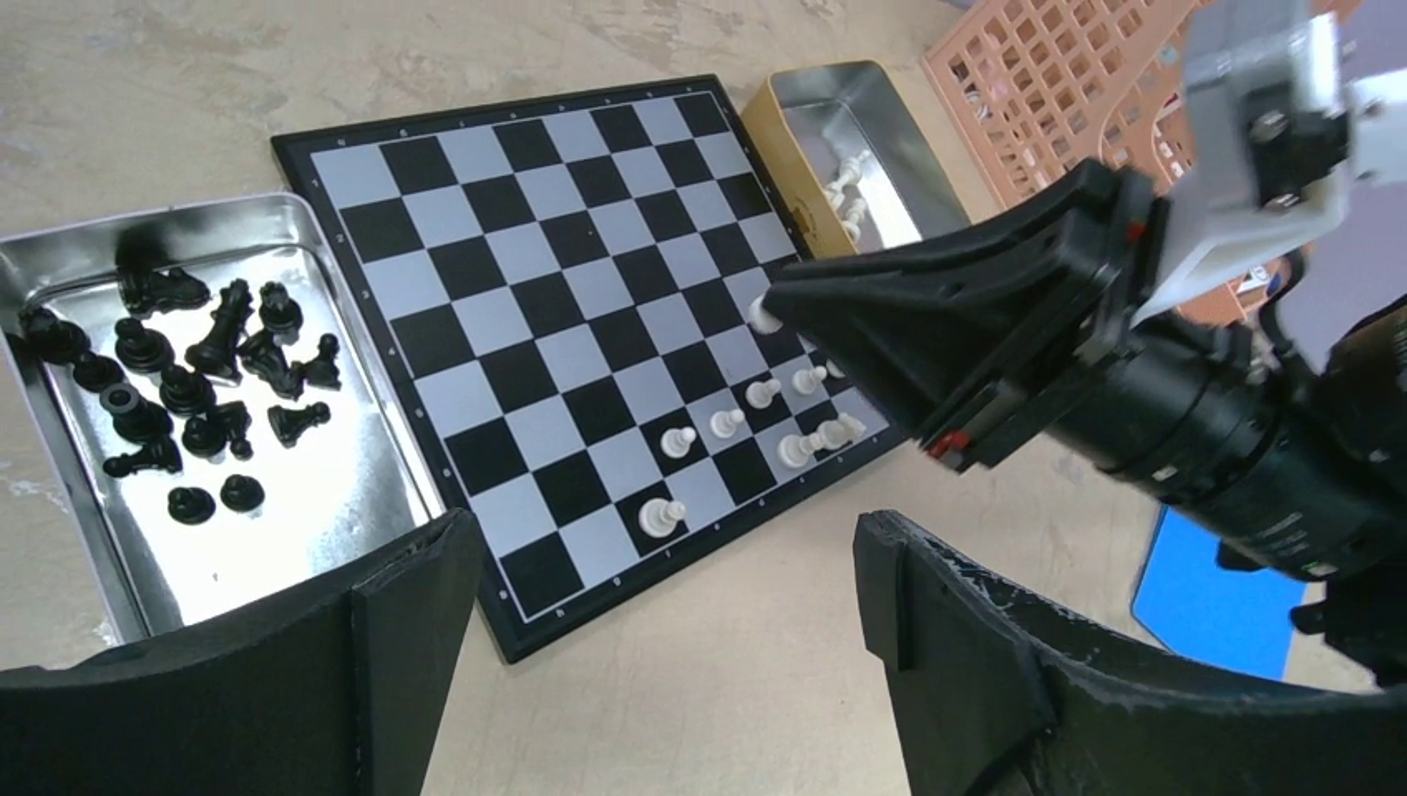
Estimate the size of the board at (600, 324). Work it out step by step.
Real span ~ 27.9 cm
Edge pixels: (502, 105), (704, 554)
Span in the image = sqrt((704 - 502)**2 + (554 - 105)**2) = 492 px
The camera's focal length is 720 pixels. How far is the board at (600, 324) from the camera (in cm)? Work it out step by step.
Distance from the camera = focal length * real span / span in the image = 720 * 27.9 / 492 = 40.8 cm
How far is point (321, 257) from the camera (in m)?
0.34
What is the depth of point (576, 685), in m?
0.35
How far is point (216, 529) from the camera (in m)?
0.30
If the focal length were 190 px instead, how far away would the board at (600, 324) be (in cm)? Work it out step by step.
Distance from the camera = focal length * real span / span in the image = 190 * 27.9 / 492 = 10.8 cm
